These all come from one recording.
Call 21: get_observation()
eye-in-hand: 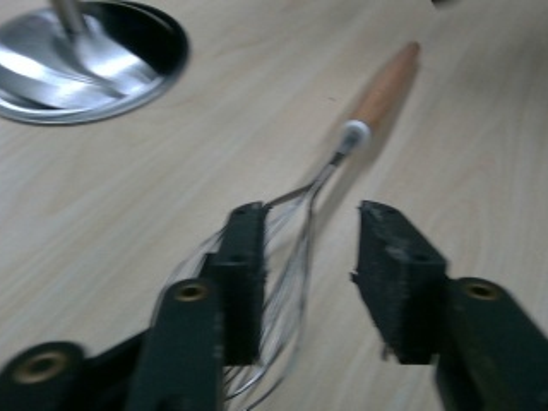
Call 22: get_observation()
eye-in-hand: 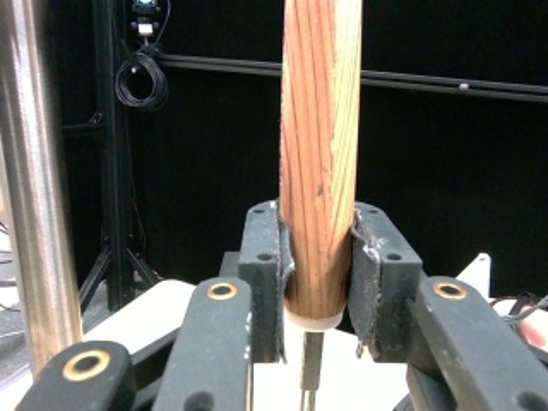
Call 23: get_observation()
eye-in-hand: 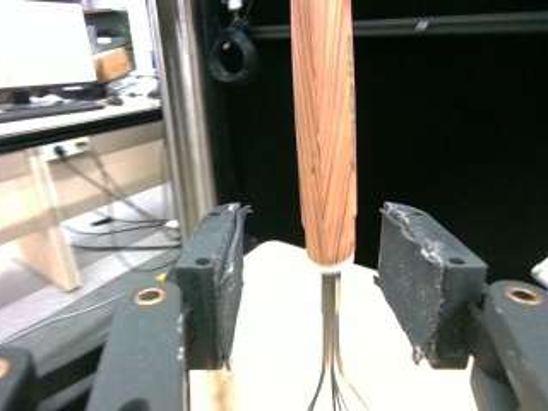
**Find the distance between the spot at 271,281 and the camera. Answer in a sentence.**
The camera depth at the spot at 271,281 is 0.584 m.

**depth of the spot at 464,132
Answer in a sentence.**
The estimated depth of the spot at 464,132 from the camera is 1.011 m.

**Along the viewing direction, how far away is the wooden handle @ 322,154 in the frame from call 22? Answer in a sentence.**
The wooden handle @ 322,154 in the frame from call 22 is at a depth of 0.088 m.

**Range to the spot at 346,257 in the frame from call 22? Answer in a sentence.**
The range from the camera to the spot at 346,257 in the frame from call 22 is 0.095 m.

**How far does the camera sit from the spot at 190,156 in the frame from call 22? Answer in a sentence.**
In camera coordinates, the spot at 190,156 in the frame from call 22 has a depth of 1.243 m.

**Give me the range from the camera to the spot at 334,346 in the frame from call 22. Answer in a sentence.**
Relative to the camera, the spot at 334,346 in the frame from call 22 sits at a depth of 0.537 m.

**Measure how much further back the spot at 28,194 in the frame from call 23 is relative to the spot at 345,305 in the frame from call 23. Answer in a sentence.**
The depth of the spot at 28,194 in the frame from call 23 exceeds that of the spot at 345,305 in the frame from call 23 by 0.718 m.

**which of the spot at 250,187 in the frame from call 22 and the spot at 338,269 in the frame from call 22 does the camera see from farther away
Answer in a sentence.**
Given the spot at 250,187 in the frame from call 22 and the spot at 338,269 in the frame from call 22, the farther one from the lens is the spot at 250,187 in the frame from call 22.

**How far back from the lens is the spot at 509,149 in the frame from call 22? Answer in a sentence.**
The spot at 509,149 in the frame from call 22 has a depth from the camera of 0.961 m.

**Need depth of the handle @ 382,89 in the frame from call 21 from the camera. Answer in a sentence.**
The distance from the camera to the handle @ 382,89 in the frame from call 21 is 0.248 m.

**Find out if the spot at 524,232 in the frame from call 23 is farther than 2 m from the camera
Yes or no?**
No.

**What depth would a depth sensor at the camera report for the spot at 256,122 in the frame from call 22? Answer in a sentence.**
The distance from the camera to the spot at 256,122 in the frame from call 22 comes out to 1.142 m.

